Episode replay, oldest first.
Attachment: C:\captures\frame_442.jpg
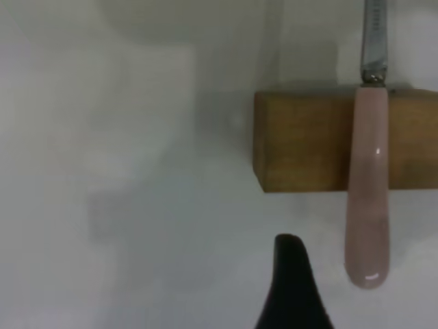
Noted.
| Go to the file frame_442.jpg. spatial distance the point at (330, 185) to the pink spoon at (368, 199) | 1.6 centimeters |
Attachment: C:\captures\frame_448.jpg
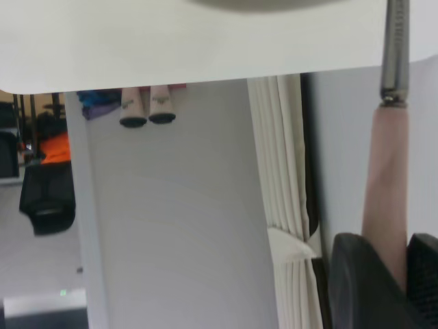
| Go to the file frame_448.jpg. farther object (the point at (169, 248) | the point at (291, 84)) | the point at (169, 248) |
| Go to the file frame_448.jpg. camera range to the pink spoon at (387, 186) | 12.3 centimeters |
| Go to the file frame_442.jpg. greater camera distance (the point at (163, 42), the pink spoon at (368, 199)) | the point at (163, 42) |
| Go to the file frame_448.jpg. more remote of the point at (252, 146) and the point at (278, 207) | the point at (252, 146) |
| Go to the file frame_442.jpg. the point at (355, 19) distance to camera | 16.1 centimeters |
